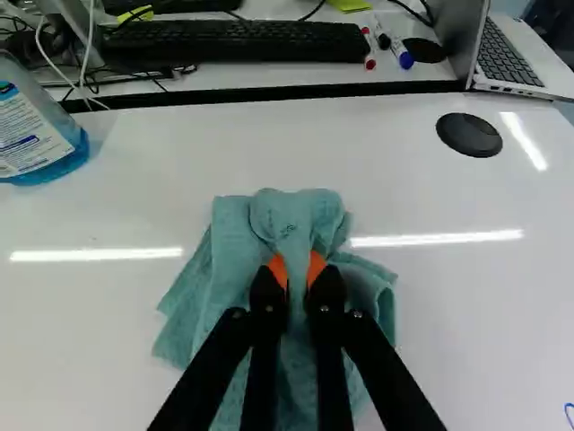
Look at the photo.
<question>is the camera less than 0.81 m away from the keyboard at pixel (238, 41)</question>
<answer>Yes.</answer>
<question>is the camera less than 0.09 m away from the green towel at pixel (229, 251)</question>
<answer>No.</answer>
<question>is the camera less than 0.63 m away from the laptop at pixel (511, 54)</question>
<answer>Yes.</answer>
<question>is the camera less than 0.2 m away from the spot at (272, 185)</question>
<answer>No.</answer>
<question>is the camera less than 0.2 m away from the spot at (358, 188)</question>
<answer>No.</answer>
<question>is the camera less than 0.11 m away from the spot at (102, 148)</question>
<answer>No.</answer>
